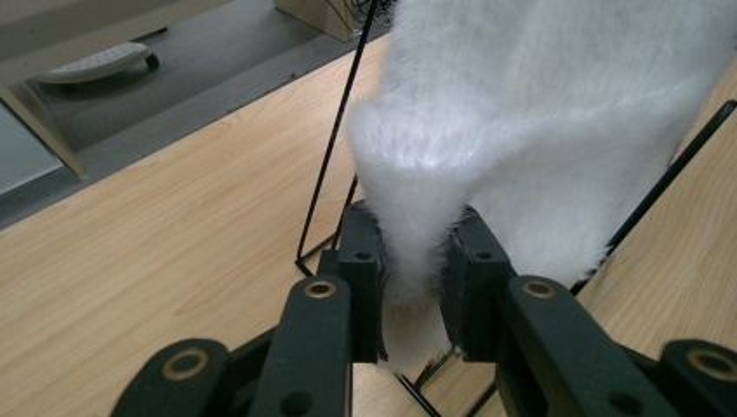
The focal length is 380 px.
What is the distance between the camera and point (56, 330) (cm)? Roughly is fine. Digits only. 26
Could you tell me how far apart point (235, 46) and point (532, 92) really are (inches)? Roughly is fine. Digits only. 72
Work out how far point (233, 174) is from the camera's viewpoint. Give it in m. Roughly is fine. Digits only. 0.36
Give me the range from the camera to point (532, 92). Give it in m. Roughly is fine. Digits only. 0.09
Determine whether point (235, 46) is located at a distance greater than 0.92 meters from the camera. Yes.
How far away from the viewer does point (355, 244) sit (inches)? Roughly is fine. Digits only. 3
